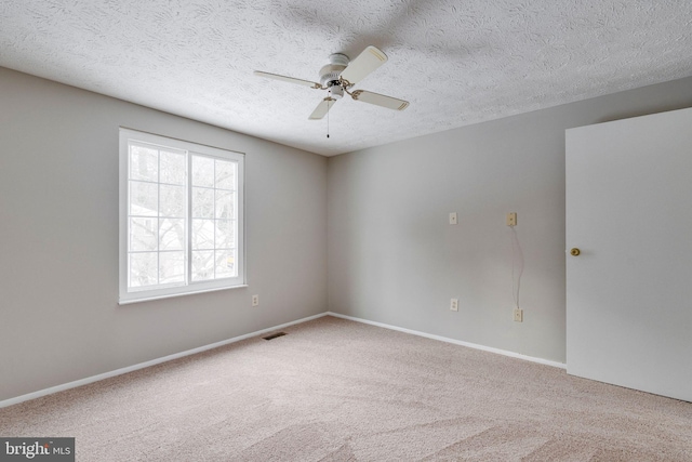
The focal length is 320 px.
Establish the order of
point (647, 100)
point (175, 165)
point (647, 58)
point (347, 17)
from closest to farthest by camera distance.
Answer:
1. point (347, 17)
2. point (647, 58)
3. point (647, 100)
4. point (175, 165)

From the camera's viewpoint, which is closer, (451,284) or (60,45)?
(60,45)

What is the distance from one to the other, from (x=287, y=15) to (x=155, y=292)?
2.55m

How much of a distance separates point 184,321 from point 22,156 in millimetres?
1780

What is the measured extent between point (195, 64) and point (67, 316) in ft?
6.83

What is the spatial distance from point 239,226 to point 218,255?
389 mm

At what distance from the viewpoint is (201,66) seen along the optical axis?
2.16m

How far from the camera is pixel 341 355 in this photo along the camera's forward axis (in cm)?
310

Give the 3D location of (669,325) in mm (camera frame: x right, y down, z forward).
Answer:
(2281, 663, 2270)

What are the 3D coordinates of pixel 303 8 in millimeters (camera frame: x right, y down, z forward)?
(-214, -1114, 1611)

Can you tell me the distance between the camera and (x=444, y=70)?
224 cm

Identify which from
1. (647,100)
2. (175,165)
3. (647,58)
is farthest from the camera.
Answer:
(175,165)

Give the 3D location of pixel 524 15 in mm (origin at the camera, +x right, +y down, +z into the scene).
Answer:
(930, -1118, 1674)

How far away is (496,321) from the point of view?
3.18 meters

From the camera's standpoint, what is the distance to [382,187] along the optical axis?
4.08 m

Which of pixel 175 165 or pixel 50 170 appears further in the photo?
pixel 175 165

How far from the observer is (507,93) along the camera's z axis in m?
2.62

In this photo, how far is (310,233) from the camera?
14.6 ft

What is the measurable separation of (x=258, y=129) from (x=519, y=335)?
3.34m

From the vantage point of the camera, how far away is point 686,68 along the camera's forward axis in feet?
7.27

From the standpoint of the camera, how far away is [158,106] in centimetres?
286

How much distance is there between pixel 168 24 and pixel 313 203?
9.45 ft

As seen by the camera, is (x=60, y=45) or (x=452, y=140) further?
(x=452, y=140)
